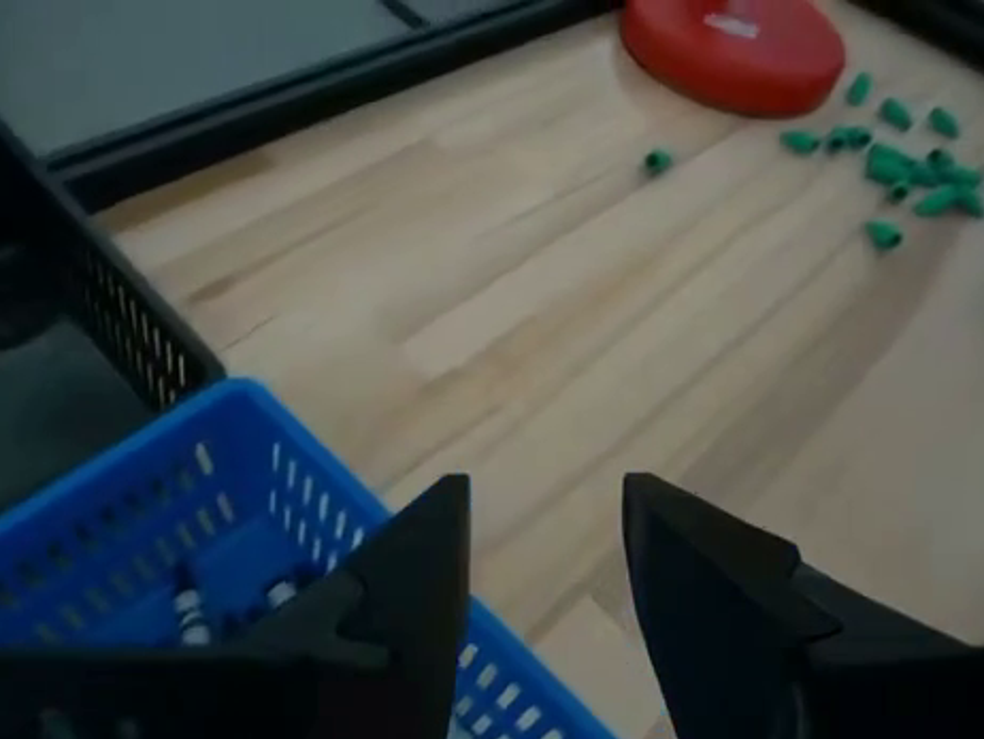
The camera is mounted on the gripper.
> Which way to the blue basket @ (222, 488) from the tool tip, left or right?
left
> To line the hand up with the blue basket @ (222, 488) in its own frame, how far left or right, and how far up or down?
93 mm to the left; 44 mm down
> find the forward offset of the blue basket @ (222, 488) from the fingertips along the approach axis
89 mm
